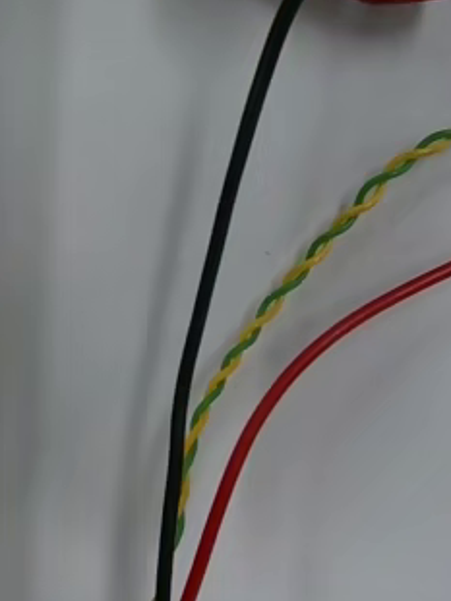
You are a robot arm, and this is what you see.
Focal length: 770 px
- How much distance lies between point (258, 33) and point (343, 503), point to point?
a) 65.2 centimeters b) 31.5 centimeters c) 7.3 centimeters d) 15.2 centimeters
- c)
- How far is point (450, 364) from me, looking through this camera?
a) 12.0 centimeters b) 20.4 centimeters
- a)
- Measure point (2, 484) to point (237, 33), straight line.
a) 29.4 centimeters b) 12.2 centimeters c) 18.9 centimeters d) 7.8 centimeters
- d)
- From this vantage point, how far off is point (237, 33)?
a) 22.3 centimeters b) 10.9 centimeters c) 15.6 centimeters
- b)
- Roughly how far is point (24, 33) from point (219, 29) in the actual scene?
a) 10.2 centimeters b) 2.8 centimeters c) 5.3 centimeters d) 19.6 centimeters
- b)
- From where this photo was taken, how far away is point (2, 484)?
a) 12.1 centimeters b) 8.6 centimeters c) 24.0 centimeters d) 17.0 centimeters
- a)
